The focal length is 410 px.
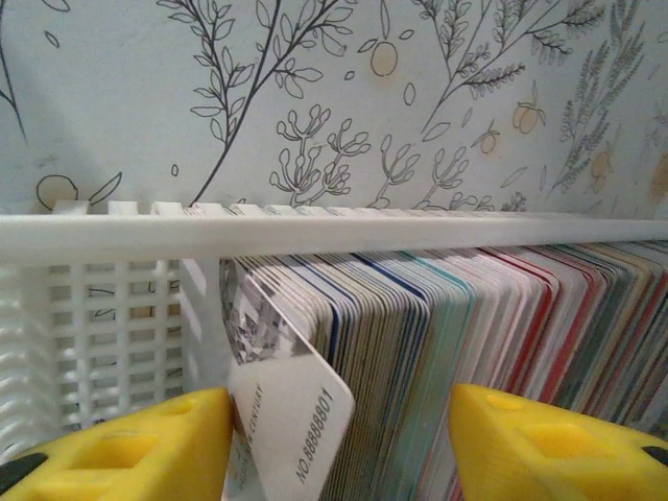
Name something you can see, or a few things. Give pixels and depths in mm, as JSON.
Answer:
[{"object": "credit cards", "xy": [438, 324], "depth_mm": 81}]

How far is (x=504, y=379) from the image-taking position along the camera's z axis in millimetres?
105

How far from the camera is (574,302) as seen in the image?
106 millimetres

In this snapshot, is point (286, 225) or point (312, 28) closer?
point (286, 225)

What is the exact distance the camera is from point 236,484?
9.9 centimetres

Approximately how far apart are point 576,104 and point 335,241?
0.14 metres

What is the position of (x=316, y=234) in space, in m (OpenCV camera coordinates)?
(-0.004, -0.003, 0.082)

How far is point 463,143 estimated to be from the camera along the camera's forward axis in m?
0.14

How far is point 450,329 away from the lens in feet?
0.28

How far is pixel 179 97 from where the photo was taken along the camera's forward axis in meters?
0.09

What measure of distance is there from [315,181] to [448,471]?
0.299 ft

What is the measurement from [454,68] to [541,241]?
5.9 centimetres

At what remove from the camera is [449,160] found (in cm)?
14.1

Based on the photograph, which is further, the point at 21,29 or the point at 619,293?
the point at 619,293

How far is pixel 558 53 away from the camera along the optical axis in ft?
0.47

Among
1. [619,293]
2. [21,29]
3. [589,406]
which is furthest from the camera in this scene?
[589,406]

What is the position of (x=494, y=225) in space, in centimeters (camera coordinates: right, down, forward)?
(4.1, -0.6, 10.5)

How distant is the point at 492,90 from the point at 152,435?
0.453ft
